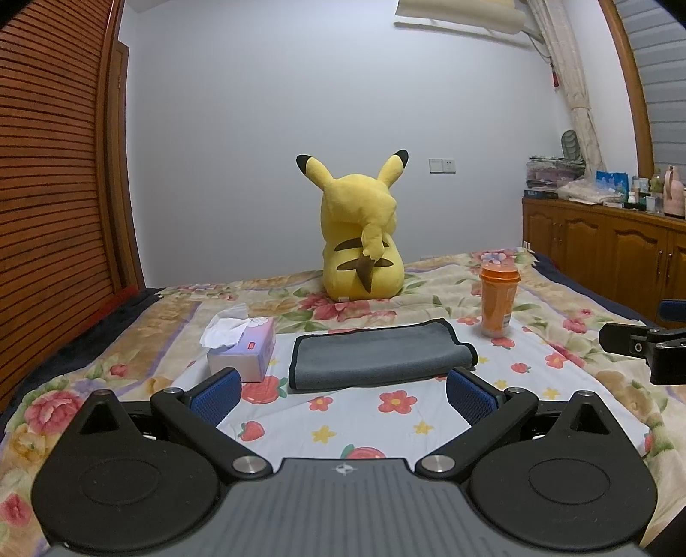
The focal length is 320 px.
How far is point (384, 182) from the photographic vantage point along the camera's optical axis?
950mm

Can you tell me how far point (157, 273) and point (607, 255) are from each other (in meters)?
2.603

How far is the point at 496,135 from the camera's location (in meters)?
1.729

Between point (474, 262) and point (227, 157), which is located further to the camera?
point (227, 157)

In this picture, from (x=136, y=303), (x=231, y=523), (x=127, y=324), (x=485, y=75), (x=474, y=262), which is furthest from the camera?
(x=485, y=75)

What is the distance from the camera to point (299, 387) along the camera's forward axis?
1.518 feet

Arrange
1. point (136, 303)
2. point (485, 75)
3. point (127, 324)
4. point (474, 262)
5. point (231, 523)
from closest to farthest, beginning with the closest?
1. point (231, 523)
2. point (127, 324)
3. point (136, 303)
4. point (474, 262)
5. point (485, 75)

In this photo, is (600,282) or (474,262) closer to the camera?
(474,262)

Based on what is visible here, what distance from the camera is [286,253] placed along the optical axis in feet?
6.149

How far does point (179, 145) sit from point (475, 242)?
1.976 metres

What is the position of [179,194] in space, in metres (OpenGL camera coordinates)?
(-1.026, 0.626, -1.692)

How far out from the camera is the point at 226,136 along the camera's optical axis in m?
1.615

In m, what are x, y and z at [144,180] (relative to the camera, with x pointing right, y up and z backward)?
(-1.283, 0.741, -1.628)

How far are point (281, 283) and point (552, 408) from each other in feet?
3.527

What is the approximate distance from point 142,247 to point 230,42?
1.441m

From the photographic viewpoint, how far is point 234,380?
13.1cm

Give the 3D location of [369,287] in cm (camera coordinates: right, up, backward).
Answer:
(6.1, 2.6, -86.0)

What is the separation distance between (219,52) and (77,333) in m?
1.797

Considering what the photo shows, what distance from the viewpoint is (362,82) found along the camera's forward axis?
5.210 feet

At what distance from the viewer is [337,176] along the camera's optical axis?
5.791 feet

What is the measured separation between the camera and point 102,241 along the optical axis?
76.7cm

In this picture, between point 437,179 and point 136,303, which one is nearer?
point 136,303

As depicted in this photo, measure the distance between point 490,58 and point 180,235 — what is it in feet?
7.809
